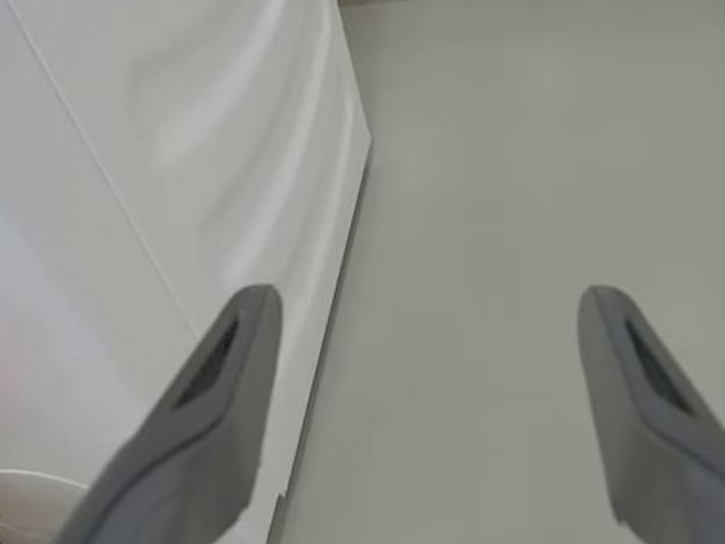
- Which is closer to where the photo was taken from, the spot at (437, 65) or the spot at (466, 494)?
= spot at (466, 494)
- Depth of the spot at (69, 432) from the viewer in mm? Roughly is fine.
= 379
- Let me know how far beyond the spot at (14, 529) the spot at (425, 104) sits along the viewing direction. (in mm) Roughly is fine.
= 291
